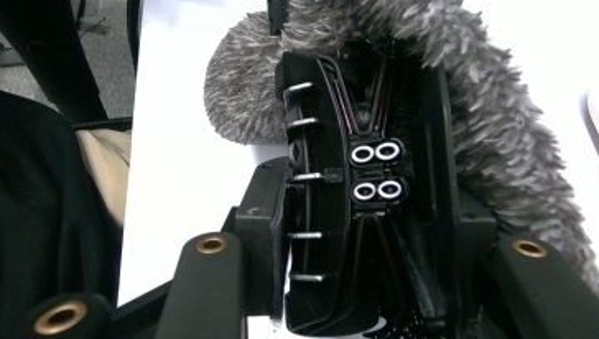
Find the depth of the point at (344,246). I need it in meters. 0.08 meters.
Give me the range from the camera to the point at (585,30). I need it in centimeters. 27 centimeters.
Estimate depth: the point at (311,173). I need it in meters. 0.09 meters.
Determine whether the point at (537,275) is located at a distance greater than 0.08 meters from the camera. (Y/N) N.
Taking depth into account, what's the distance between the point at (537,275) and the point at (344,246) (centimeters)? 4 centimeters.
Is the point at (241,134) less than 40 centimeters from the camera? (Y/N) Y.
